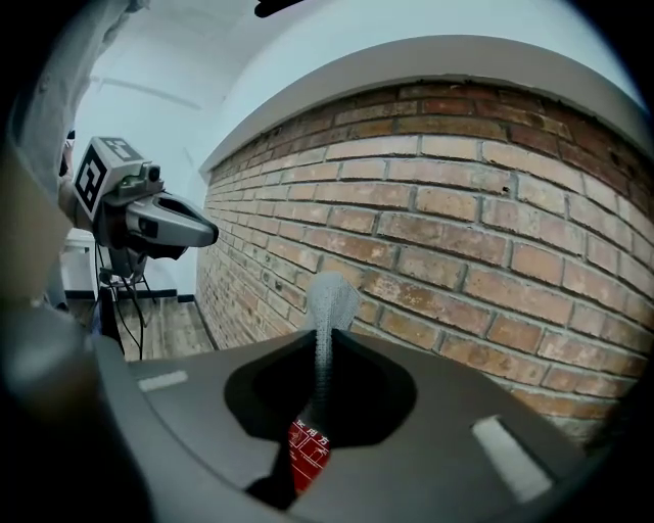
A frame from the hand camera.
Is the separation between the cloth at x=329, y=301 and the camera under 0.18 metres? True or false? True.
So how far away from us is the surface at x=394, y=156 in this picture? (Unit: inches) ~10.8 inches.
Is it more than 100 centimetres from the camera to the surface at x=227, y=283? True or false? False.
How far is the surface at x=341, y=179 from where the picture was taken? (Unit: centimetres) ~35.1 centimetres.
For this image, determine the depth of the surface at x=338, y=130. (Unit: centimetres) ~35.9 centimetres.
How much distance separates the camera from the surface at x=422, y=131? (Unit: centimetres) ~23.7 centimetres.
